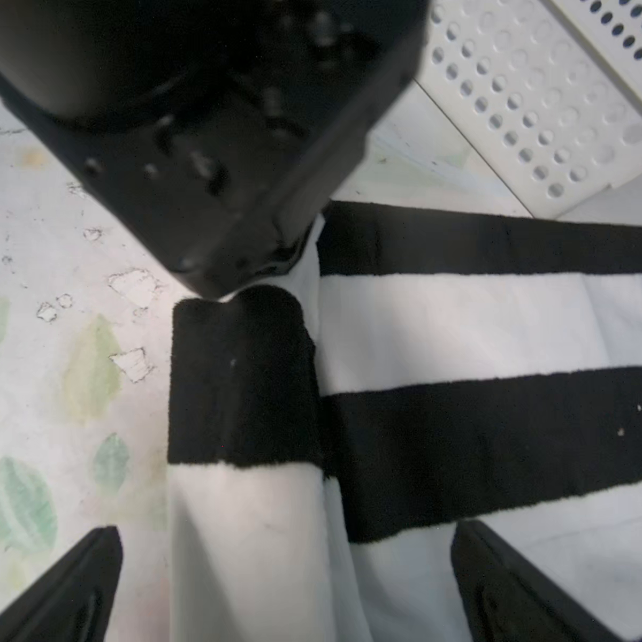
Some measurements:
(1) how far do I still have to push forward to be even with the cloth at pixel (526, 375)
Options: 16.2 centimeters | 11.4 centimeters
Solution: 11.4 centimeters
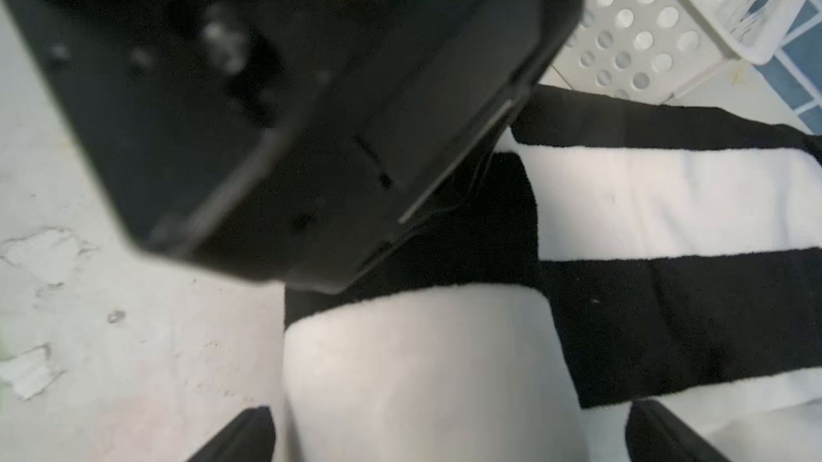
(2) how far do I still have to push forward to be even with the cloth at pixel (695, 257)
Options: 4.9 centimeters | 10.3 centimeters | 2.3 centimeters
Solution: 10.3 centimeters
